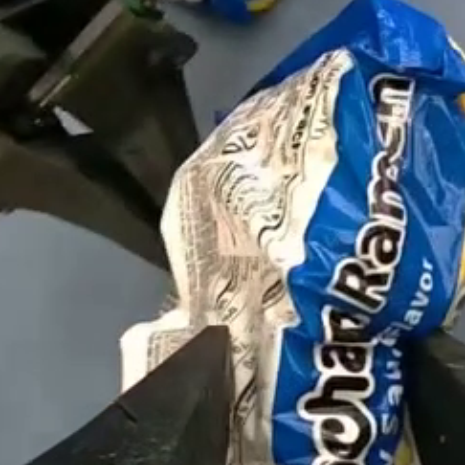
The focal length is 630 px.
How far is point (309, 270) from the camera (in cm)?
8.8
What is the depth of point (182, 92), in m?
0.17
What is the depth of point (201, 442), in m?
0.08
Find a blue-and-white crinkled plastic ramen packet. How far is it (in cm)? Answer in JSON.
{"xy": [326, 322], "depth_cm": 8.9}
